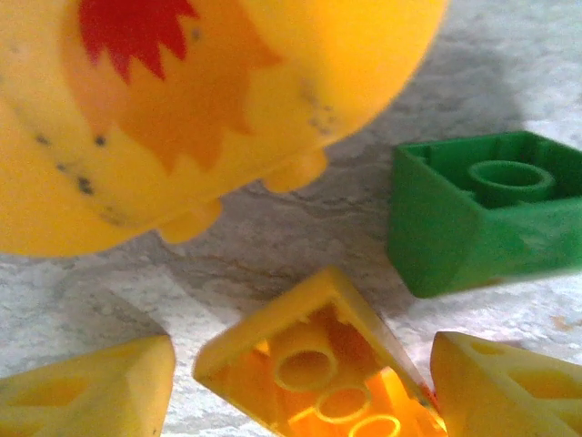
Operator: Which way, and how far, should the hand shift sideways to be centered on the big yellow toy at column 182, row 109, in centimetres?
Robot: Left: 1.2 cm.
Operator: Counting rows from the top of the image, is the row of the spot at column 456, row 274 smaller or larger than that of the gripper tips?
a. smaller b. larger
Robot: a.
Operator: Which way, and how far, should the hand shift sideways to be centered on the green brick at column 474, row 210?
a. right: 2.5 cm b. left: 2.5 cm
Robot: a.
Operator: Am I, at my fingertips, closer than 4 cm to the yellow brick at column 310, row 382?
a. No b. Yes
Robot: b.
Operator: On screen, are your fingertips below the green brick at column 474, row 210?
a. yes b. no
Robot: a.
